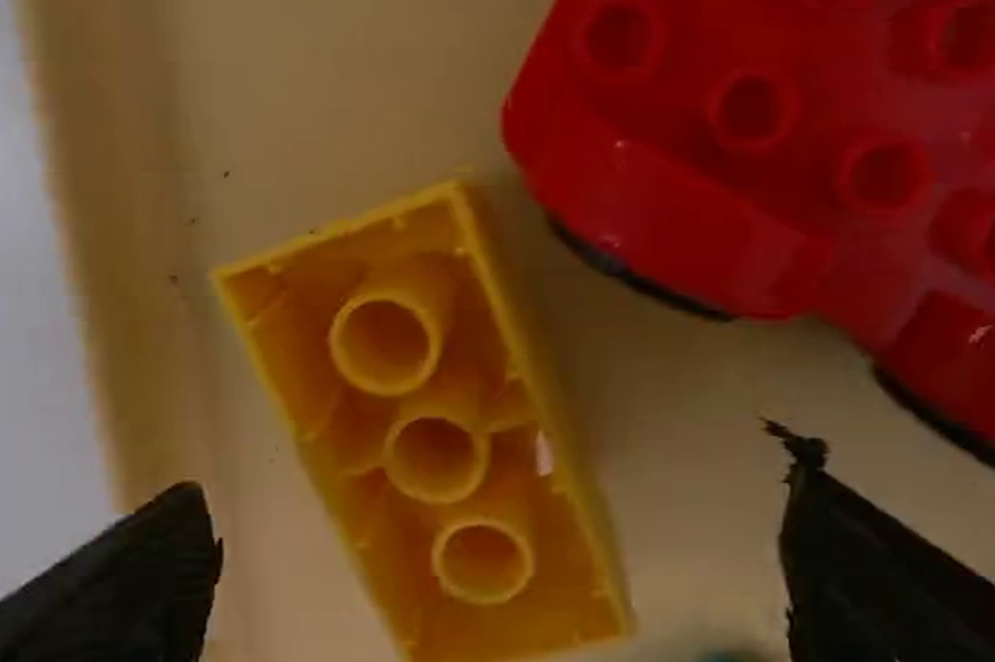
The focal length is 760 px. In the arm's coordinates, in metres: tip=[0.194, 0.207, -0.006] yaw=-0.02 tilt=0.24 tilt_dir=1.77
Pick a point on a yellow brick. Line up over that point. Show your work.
Yellow brick: at (559, 497)
Going straight down, the gripper lands at: (498, 502)
Offset right in the image ~ 0.008 m
Offset up in the image ~ -0.001 m
Image right, in the arm's axes = (cos(yaw), sin(yaw)) = (cos(-0.02), sin(-0.02)) = (1.000, -0.020)
Image up, in the arm's axes = (-sin(yaw), cos(yaw)) = (0.020, 1.000)
Move = offset right * image right + offset up * image up = 0.008 * (1.000, -0.020) + (-0.001) * (0.020, 1.000) = (0.008, -0.001) m
Target = tip + move = (0.194, 0.207) + (0.008, -0.001) = (0.202, 0.206) m
Length of the move = sqrt(0.008**2 + (-0.001)**2) = 0.008 m
Lined up already (within 0.02 m)? 0.008 < 0.02, so yes
